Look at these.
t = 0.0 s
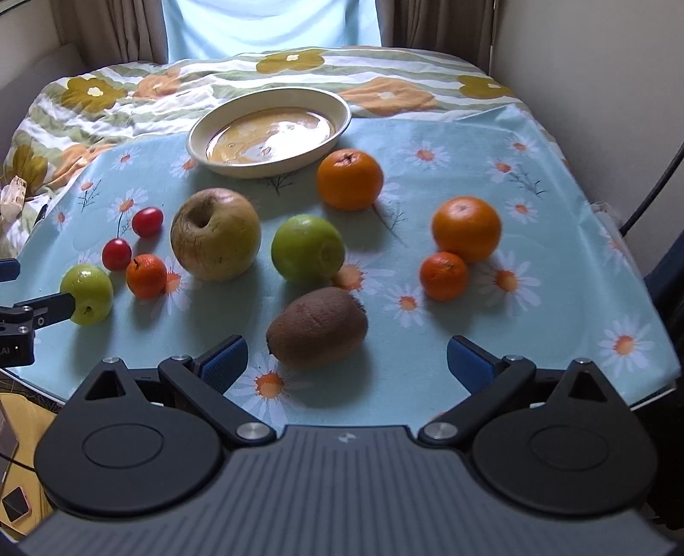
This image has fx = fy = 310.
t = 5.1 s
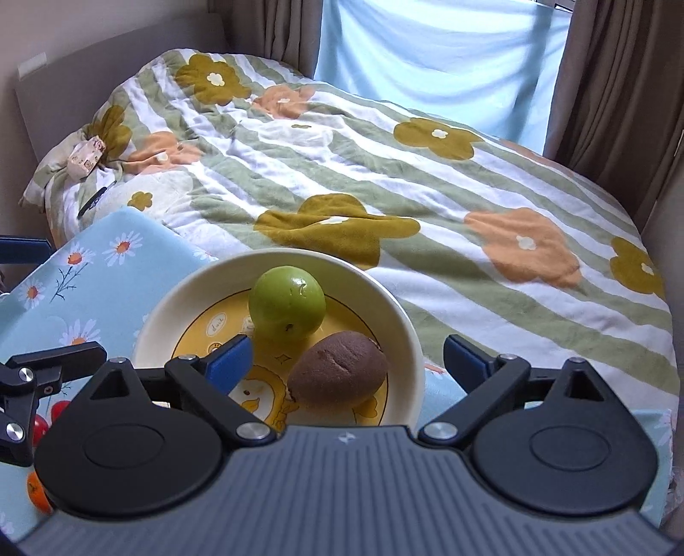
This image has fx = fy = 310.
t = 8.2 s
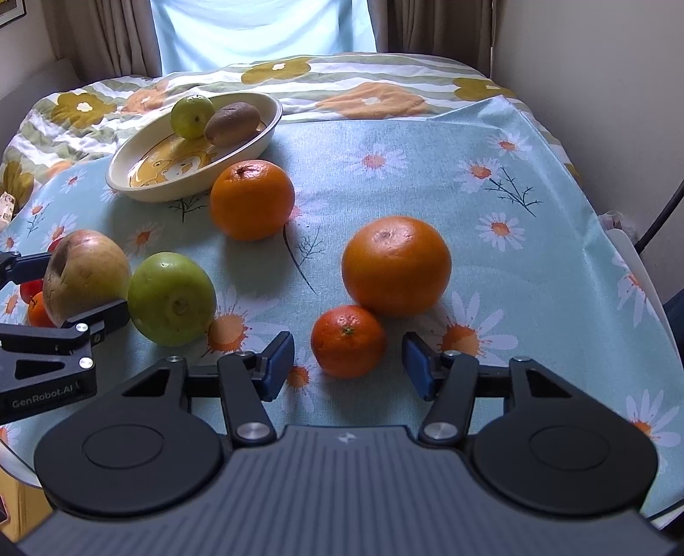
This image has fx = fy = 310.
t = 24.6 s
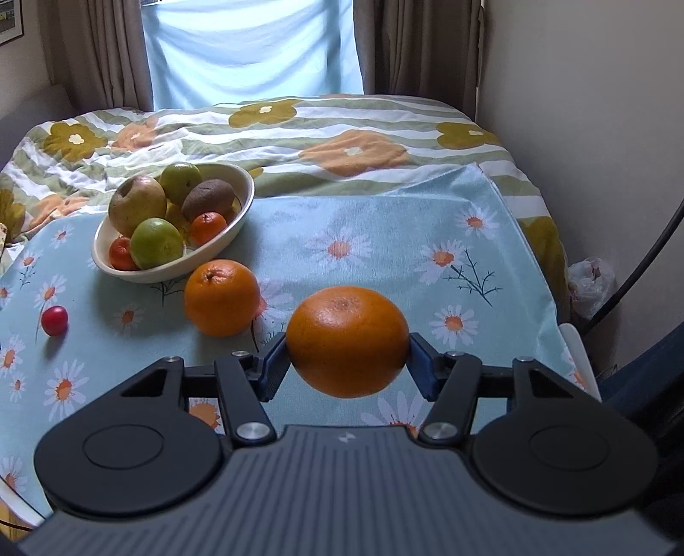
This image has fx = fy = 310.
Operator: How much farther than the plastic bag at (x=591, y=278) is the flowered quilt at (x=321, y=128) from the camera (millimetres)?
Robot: 352
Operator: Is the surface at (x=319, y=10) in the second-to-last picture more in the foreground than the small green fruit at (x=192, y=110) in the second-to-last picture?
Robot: Nope
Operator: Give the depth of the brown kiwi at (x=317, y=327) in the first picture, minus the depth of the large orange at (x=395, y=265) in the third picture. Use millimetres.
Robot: 37
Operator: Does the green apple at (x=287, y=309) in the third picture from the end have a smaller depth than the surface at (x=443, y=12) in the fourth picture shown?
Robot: Yep
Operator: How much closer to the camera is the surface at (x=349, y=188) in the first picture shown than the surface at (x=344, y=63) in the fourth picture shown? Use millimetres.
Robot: 1096
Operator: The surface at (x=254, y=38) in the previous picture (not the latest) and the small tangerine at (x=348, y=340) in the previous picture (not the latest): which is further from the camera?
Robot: surface at (x=254, y=38) in the previous picture (not the latest)
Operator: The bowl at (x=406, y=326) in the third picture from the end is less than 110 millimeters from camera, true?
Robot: Nope
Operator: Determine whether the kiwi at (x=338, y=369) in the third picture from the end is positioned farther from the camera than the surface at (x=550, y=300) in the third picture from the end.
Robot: Nope
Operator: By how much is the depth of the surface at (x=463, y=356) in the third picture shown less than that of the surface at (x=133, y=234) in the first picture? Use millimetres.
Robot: 190
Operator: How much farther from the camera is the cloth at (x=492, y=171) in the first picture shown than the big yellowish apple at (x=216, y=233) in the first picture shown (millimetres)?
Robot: 128
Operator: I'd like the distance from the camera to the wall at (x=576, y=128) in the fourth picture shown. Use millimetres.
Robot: 645
